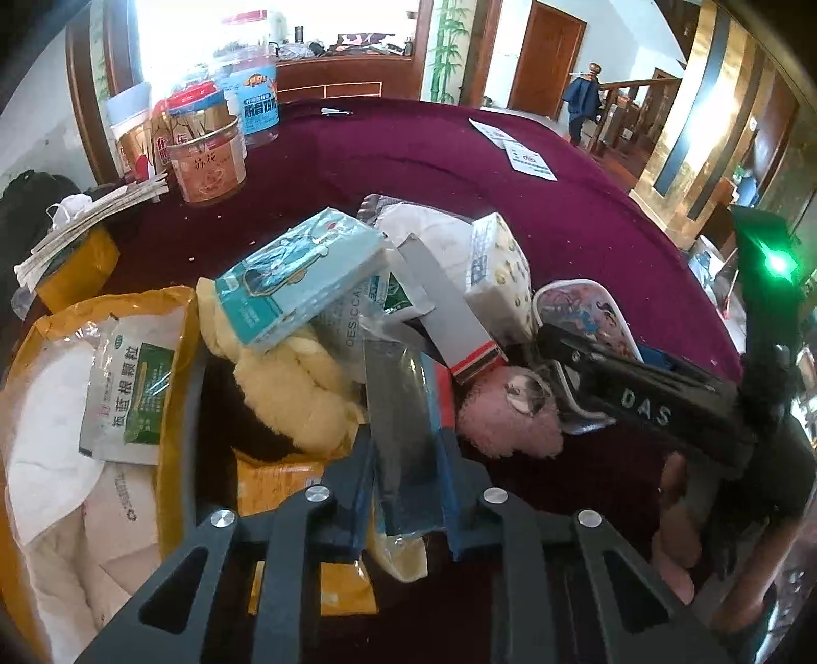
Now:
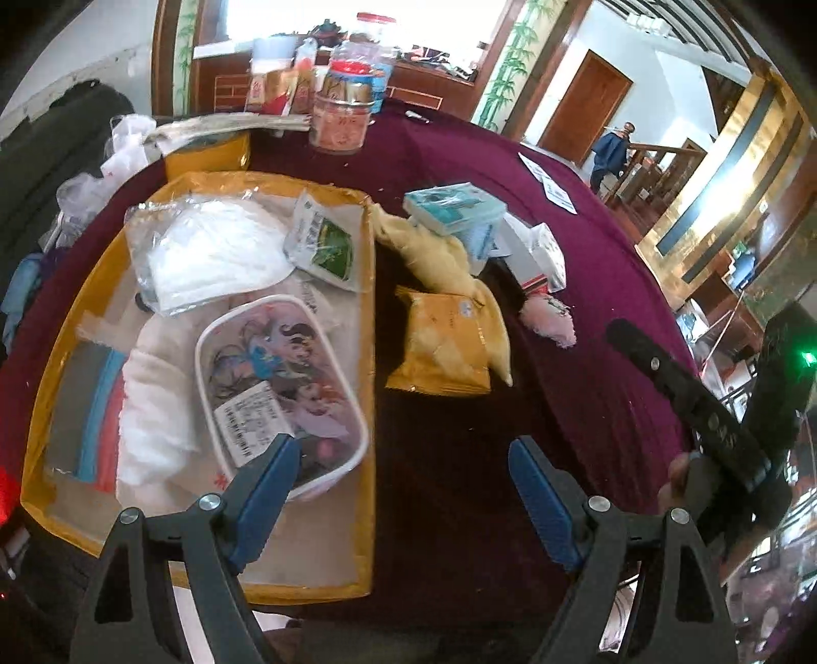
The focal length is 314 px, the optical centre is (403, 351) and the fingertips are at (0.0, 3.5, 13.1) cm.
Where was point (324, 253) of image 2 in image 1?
[136, 420]
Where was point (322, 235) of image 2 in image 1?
[141, 380]
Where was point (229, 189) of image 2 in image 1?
[70, 328]
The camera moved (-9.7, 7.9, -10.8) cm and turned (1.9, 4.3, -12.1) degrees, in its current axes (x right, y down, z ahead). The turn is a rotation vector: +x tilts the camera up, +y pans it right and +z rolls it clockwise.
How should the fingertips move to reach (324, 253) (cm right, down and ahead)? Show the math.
Match in image 1: (136, 420)
Lens distortion: too large to triangulate
Estimated depth: about 21.5 cm
Right of the camera: about -5.7 cm
Down from the camera: about -7.1 cm
Offset = (right, down, depth) - fingertips = (-5.7, -7.1, 21.5) - (0.0, 3.5, 13.1) = (-5.7, -10.6, 8.4) cm
Between the fingers? no
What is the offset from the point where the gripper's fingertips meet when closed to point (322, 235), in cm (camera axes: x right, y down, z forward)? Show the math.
Match in image 1: (141, 380)
Lens distortion: too large to triangulate
Estimated depth: about 22.3 cm
Right of the camera: about -6.1 cm
Down from the camera: about -8.9 cm
Offset = (right, down, depth) - fingertips = (-6.1, -8.9, 22.3) - (0.0, 3.5, 13.1) = (-6.1, -12.4, 9.2) cm
Between the fingers? no
